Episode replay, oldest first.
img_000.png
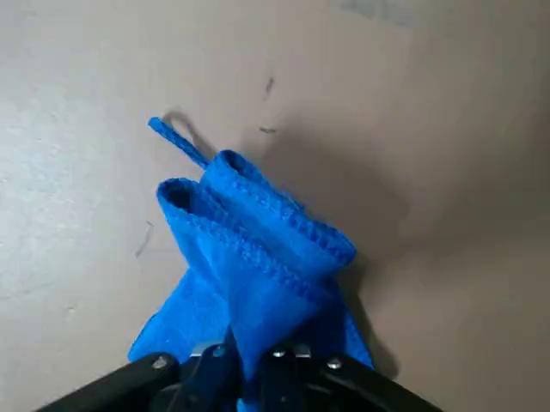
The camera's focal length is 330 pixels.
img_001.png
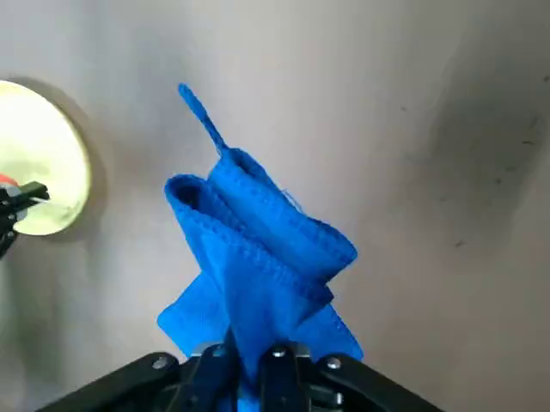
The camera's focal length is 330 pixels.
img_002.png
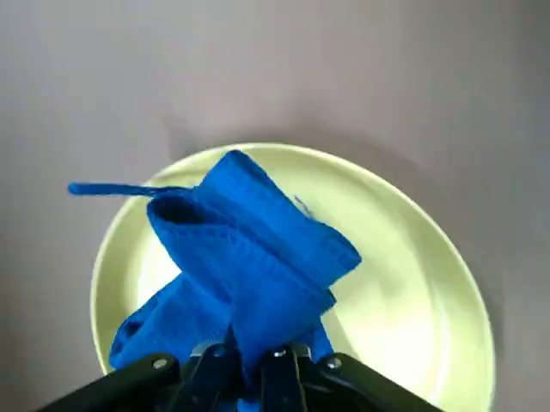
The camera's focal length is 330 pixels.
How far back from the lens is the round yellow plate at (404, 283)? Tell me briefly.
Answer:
155 millimetres or so.
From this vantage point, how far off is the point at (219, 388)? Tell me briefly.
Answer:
The camera is 93 millimetres from the point at (219, 388).
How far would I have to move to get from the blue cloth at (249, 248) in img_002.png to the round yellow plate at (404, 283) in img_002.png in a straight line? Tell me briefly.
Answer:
Just about 75 millimetres.
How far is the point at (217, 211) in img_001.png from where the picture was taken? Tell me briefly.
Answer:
Its depth is about 124 millimetres.
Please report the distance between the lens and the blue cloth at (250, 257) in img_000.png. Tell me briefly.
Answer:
Depth: 111 millimetres.
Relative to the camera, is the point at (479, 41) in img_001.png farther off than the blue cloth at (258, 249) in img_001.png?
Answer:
yep
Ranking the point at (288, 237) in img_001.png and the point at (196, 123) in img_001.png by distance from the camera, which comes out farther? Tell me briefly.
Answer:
The point at (196, 123) in img_001.png is farther.
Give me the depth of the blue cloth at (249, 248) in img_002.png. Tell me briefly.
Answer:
The blue cloth at (249, 248) in img_002.png sits about 139 millimetres away.
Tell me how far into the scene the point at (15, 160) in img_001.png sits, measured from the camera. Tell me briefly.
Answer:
It's 406 millimetres away.
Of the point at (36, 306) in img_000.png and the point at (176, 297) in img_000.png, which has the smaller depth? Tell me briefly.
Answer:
Going with the point at (176, 297) in img_000.png.
